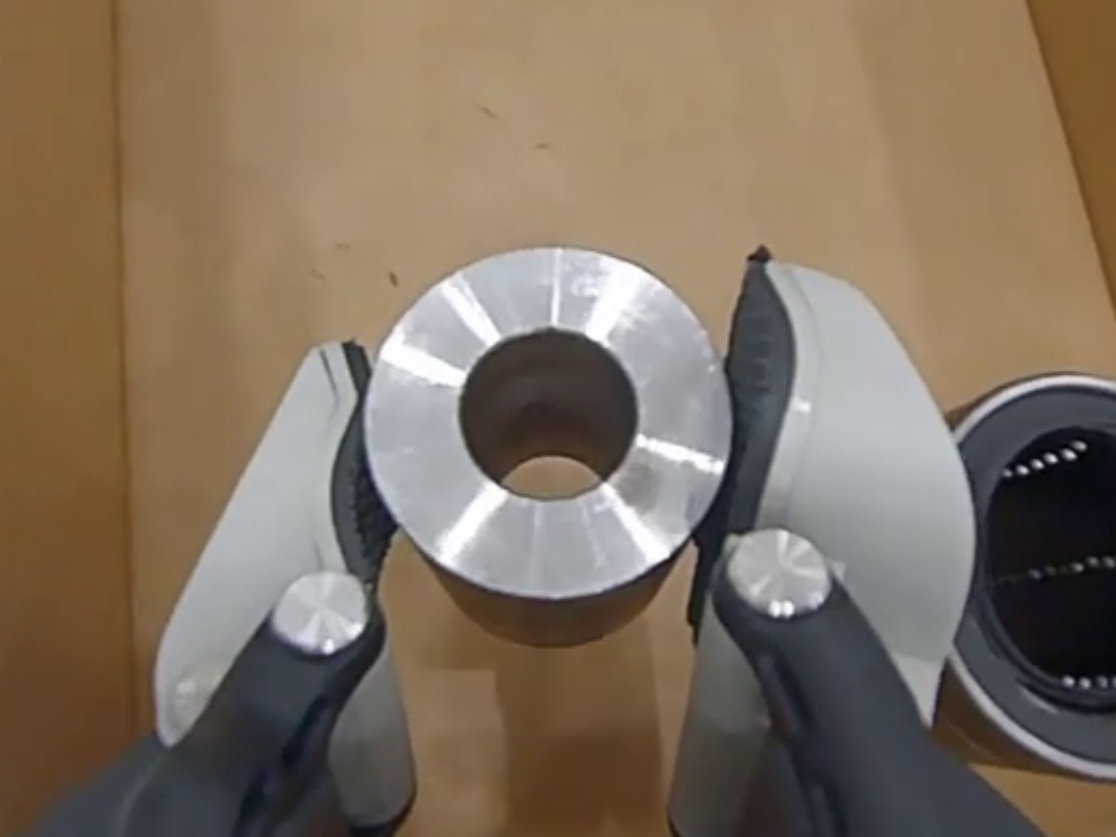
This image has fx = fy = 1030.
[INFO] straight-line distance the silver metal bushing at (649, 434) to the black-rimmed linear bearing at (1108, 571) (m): 0.08
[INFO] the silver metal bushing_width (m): 0.04
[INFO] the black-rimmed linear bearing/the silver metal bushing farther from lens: black-rimmed linear bearing
